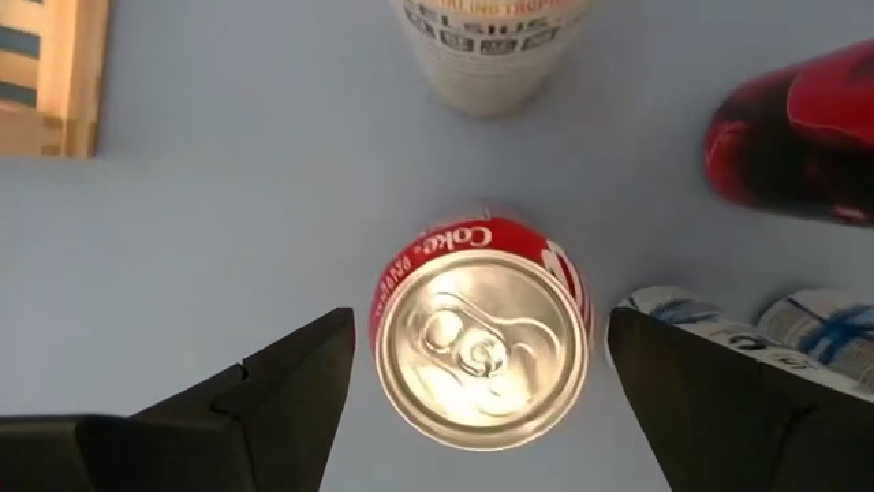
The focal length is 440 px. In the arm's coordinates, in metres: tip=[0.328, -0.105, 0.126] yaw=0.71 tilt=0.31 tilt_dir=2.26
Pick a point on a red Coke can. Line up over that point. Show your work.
Red Coke can: pixel (478, 347)
Going straight down, the gripper lands at: (481, 327)
Error right in the image ≈ -0.002 m
Error up in the image ≈ -0.004 m
Image right, in the arm's axes = (cos(yaw), sin(yaw)) = (cos(0.71), sin(0.71)) = (0.758, 0.652)
Image up, in the arm's axes = (-sin(yaw), cos(yaw)) = (-0.652, 0.758)
Move = error right · image right + error up · image up = -0.002 · (0.758, 0.652) + (-0.004) · (-0.652, 0.758) = (0.001, -0.004) m
Target = tip + move = (0.328, -0.105) + (0.001, -0.004) = (0.329, -0.109) m
Distance to move = √(0.001² + (-0.004)²) = 0.004 m
Lined up before moving (within 0.02 m)? 0.004 < 0.02, so yes
